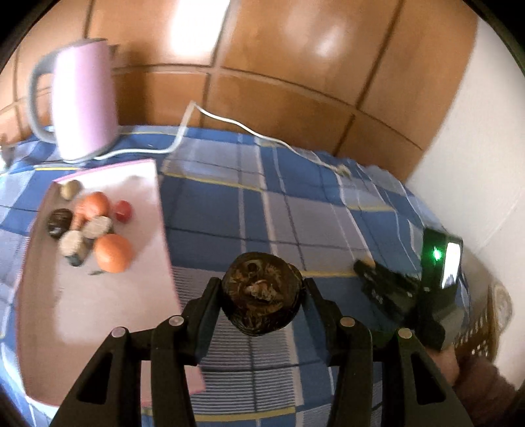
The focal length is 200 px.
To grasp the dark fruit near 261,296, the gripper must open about 4.2 cm.
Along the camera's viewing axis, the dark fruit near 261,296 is 9.2 cm out.
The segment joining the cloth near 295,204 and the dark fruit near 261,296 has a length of 25.8 cm.
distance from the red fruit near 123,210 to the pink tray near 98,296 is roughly 10.2 cm
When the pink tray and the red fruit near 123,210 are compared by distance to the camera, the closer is the pink tray.
